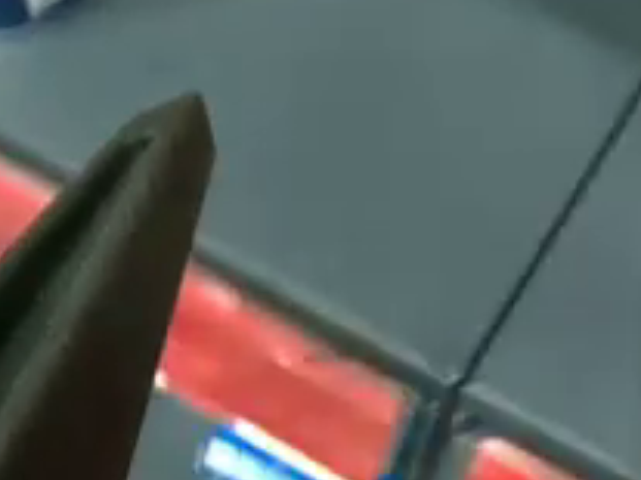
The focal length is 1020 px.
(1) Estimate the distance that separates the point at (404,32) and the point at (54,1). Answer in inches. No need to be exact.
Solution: About 5 inches, straight-line.
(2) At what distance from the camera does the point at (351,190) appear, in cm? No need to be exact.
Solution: Approximately 31 centimeters.
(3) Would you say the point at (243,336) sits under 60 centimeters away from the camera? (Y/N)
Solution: Y.
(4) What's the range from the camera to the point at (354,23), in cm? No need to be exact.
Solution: 35 centimeters or so.
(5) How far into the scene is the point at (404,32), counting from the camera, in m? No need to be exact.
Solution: The depth is 0.35 meters.
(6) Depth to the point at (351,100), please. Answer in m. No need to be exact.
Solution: About 0.33 meters from the camera.
